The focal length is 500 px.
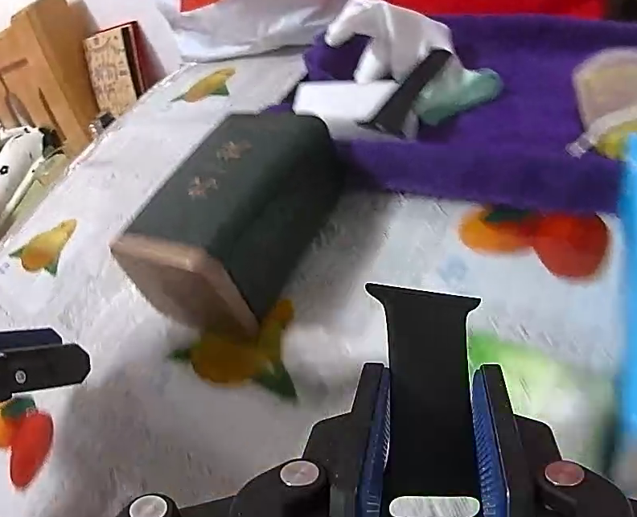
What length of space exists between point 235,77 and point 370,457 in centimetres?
48.8

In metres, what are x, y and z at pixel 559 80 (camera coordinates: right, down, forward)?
(0.185, -0.144, 0.339)

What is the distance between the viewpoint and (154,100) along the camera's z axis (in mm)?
537

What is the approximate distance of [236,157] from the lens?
0.270 meters

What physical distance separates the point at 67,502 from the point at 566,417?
0.254 meters

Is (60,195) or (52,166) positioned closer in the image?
(60,195)

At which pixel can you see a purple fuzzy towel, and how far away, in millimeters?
(525, 164), 244 millimeters

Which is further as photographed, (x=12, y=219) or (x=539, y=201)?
(x=12, y=219)

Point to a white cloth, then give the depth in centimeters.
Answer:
(388, 26), 35.8 centimeters

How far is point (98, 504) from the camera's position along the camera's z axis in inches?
8.65

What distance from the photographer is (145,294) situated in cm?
27.9

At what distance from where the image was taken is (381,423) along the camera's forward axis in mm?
95

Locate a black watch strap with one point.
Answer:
(428,349)

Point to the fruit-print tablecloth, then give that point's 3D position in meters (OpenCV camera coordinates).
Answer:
[99,220], at (-0.189, -0.031, 0.393)

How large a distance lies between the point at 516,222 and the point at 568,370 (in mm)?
110

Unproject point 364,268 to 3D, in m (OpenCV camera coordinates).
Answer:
(0.025, 0.005, 0.273)

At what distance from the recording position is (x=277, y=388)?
0.779 feet

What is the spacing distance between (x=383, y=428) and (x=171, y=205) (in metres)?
0.197

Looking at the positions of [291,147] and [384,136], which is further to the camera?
[384,136]

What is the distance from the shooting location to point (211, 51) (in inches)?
21.59

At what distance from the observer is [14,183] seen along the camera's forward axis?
1055 mm
